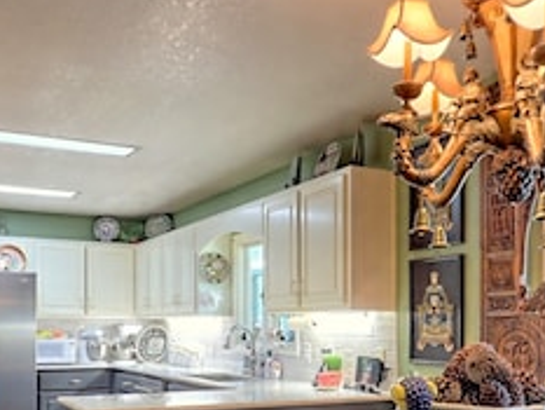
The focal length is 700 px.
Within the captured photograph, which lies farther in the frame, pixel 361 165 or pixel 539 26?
pixel 361 165

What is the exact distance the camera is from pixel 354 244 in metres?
3.97

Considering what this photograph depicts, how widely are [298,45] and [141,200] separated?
3.86 m

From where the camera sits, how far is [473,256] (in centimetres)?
356

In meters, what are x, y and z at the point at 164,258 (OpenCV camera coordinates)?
(-1.03, 0.53, 6.69)

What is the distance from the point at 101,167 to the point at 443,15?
3.19 meters

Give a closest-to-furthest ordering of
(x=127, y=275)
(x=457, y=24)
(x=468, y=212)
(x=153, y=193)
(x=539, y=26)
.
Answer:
(x=539, y=26), (x=457, y=24), (x=468, y=212), (x=153, y=193), (x=127, y=275)

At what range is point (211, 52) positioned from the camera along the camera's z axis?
3.14 m

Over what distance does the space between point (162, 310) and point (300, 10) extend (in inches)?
177

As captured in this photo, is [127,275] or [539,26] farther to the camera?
[127,275]

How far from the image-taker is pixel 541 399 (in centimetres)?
168

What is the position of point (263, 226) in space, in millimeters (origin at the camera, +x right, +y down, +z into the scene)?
(-66, 164, 4904)

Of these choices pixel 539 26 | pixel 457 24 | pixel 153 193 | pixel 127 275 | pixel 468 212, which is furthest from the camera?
pixel 127 275

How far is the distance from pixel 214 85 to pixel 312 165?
51.2 inches

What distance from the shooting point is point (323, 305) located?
4.09m

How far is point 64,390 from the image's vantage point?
655 centimetres

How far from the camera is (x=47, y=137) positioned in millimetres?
4449

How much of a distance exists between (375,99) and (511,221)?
97 centimetres

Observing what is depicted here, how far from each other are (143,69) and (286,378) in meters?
2.69

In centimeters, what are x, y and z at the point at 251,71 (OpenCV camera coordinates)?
(-10, -59, 335)

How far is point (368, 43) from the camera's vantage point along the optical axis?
3.02 m

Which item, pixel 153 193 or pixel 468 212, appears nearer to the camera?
pixel 468 212

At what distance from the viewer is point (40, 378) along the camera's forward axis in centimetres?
647
